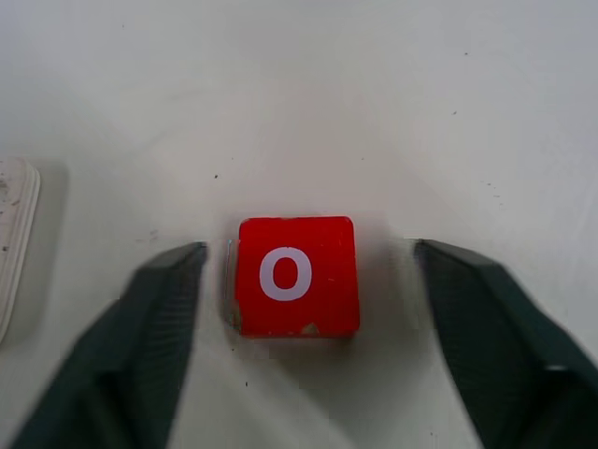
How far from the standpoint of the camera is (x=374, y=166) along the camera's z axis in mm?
119

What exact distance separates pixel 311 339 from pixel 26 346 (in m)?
0.078

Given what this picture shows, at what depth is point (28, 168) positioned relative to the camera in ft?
0.380

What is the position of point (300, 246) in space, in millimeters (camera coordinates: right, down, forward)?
(2, 6, 99)

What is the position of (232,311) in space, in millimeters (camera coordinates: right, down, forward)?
(-18, 25, 105)

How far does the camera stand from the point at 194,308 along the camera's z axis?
0.085 m

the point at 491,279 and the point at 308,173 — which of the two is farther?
the point at 308,173

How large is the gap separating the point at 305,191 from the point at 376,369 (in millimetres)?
56

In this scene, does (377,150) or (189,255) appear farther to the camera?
(377,150)

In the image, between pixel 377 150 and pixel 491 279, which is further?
pixel 377 150

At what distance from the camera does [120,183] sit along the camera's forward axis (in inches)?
4.68

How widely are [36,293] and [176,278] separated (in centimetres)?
5.8

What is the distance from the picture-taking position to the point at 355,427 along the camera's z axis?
0.301 feet

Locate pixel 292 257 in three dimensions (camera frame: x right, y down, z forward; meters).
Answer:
(0.000, 0.009, 0.098)

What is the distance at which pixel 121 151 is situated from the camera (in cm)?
12.3

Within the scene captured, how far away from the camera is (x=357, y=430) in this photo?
91 millimetres

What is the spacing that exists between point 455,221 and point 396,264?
2.3 cm

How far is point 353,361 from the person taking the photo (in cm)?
9.8

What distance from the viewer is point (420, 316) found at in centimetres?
10.2

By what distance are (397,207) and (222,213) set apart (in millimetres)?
54

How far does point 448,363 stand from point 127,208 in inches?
3.94
